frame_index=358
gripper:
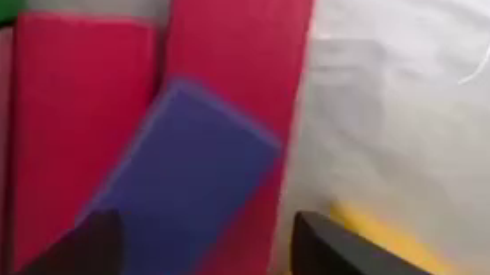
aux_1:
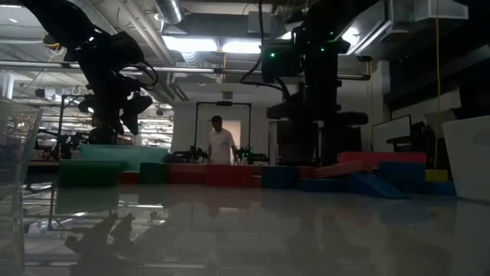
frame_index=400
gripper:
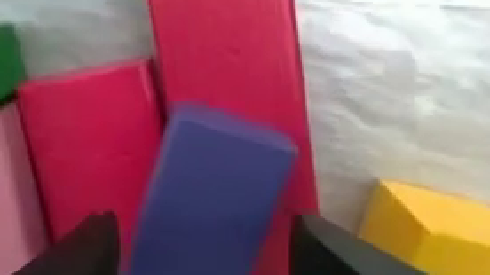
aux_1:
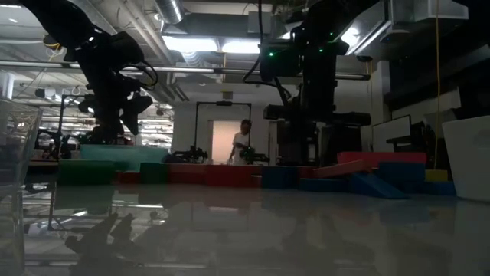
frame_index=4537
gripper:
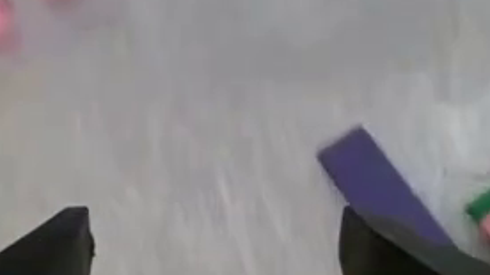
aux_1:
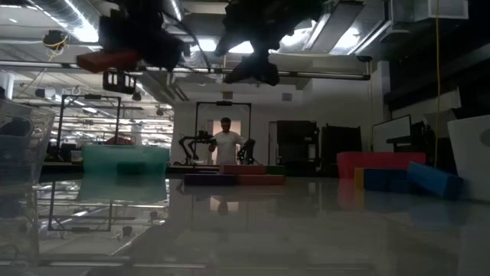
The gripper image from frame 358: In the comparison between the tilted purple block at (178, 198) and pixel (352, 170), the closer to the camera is the tilted purple block at (178, 198).
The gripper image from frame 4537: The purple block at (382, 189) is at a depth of 0.257 m.
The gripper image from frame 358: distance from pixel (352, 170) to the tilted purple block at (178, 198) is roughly 0.050 m
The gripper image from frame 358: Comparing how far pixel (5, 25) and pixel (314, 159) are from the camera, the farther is pixel (314, 159).
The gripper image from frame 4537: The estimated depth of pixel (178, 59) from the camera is 0.325 m.
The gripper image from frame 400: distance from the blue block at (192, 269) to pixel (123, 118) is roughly 0.035 m
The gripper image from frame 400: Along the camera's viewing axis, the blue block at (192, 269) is 0.122 m out.
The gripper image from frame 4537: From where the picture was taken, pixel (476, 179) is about 0.257 m away.
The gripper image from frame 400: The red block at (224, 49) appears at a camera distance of 0.121 m.
